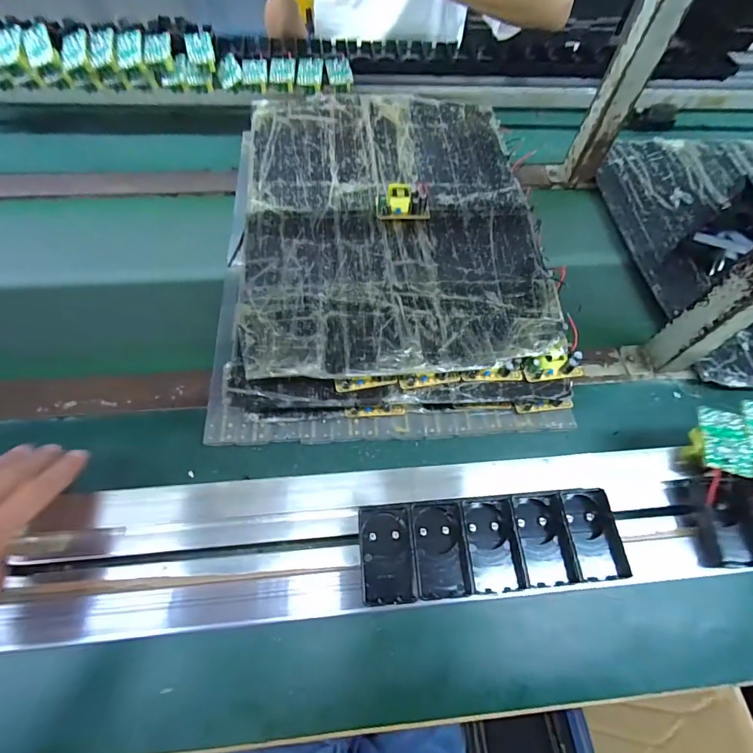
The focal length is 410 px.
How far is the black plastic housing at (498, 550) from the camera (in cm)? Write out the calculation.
Edge pixels: (487, 498), (504, 592)
Actual span ≈ 7.9 cm
Apparent span = √((504 − 487)² + (592 − 498)²) = 96 px
Distance from the camera = focal length × actual span ÷ apparent span = 410 × 7.9 ÷ 96 = 33.7 cm
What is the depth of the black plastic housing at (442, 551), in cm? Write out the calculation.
Edge pixels: (436, 503), (447, 598)
Actual span ≈ 7.8 cm
Apparent span = √((447 − 436)² + (598 − 503)²) = 96 px
Distance from the camera = focal length × actual span ÷ apparent span = 410 × 7.8 ÷ 96 = 33.3 cm
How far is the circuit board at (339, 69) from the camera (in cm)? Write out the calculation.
Edge pixels: (336, 56), (341, 86)
Actual span ≈ 4.7 cm
Apparent span = √((341 − 336)² + (86 − 56)²) = 30 px
Distance from the camera = focal length × actual span ÷ apparent span = 410 × 4.7 ÷ 30 = 64.2 cm
